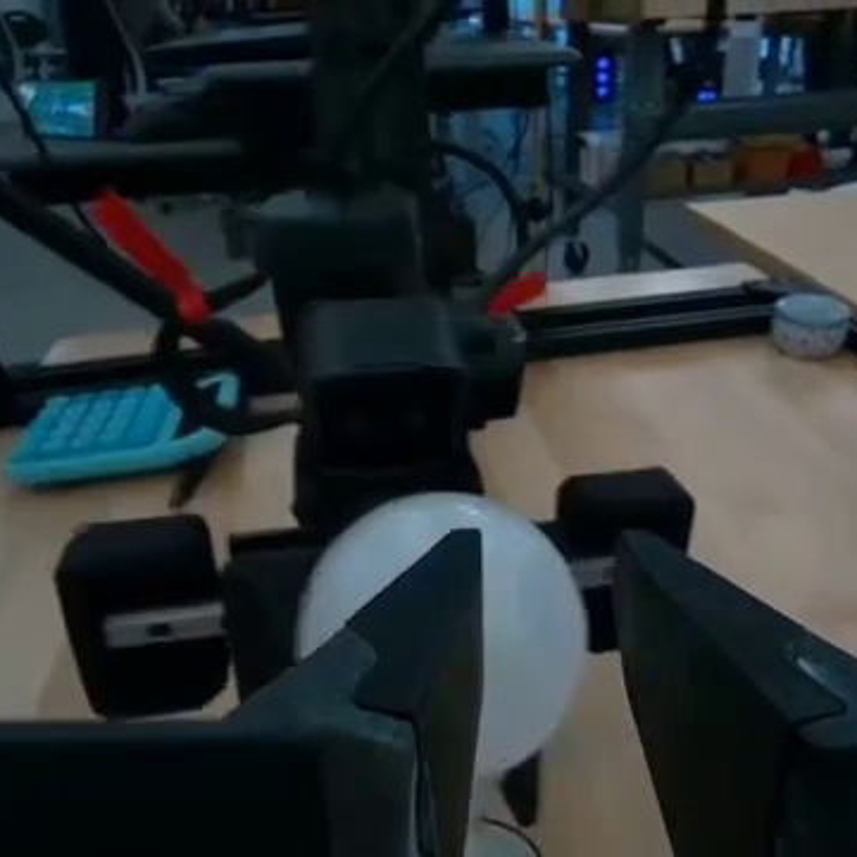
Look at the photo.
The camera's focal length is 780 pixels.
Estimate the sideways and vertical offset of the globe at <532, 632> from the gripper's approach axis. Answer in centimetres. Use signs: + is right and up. (-0.2, -2.8)
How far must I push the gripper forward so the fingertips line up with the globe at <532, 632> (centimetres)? 2.5
